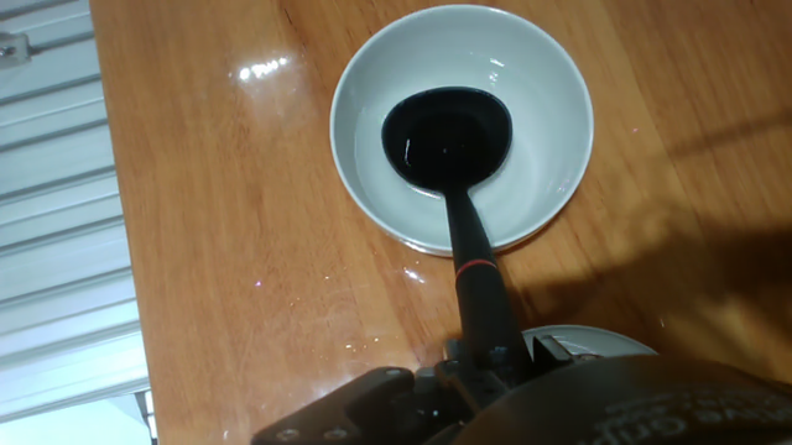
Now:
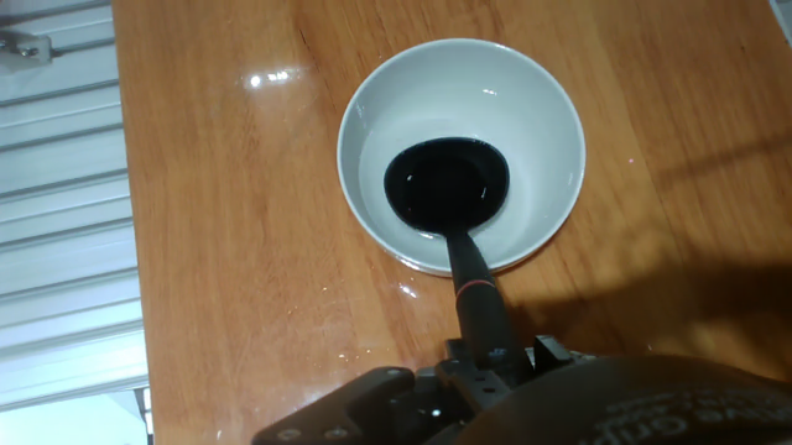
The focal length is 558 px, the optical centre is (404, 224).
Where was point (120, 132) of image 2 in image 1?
[106, 128]
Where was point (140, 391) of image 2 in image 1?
[141, 394]
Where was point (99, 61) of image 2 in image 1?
[79, 56]
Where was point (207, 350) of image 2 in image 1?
[208, 348]
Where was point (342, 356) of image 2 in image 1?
[349, 347]
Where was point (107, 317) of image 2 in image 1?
[102, 320]
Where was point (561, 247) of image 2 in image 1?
[572, 220]
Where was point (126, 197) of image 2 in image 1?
[117, 194]
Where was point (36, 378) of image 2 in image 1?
[34, 388]
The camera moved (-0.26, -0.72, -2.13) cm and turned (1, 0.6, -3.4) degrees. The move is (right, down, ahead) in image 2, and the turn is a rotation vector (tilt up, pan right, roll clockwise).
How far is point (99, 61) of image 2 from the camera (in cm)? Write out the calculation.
Match in image 1: (79, 56)
Lens distortion: small
Without the rotation = (79, 56) rotated by (-1, -0.6, 3.4) degrees = (83, 46)
Disparity in x = 83 - 99 = -16 px
Pixels from centre = 83 - 404 = -321 px
Depth = (focal length × move right - pixels from centre × move ahead) / disparity = (558 × (-0.26) - (-321) × (-2.13)) / (-16) = (-145.08 - 683.73) / (-16) = -828.81 / (-16) = 51.8 cm
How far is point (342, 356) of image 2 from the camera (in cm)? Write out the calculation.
Match in image 1: (349, 347)
Lens distortion: small
Without the rotation = (349, 347) rotated by (-1, -0.6, 3.4) degrees = (335, 354)
Disparity in x = 335 - 342 = -7 px, too small to triangulate
Depth by eye ≈ 44.7 cm
